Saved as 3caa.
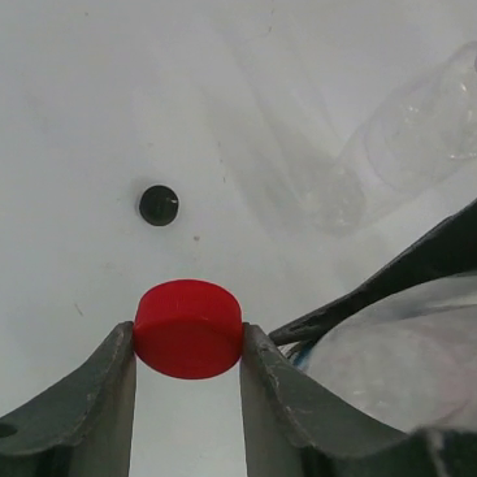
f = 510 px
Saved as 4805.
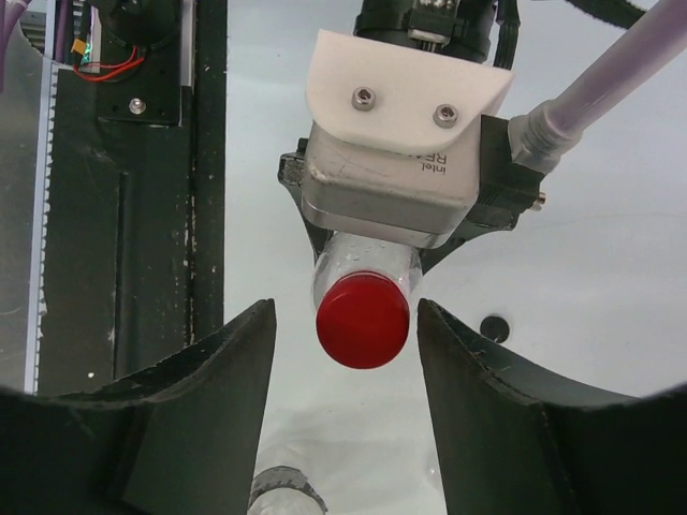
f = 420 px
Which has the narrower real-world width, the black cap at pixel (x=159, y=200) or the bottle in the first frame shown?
The black cap.
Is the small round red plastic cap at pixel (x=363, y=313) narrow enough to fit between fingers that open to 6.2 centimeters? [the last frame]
Yes.
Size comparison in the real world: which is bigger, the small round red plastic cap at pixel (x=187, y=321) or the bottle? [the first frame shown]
The bottle.
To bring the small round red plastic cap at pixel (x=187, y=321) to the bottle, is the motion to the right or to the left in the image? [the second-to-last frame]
Right.
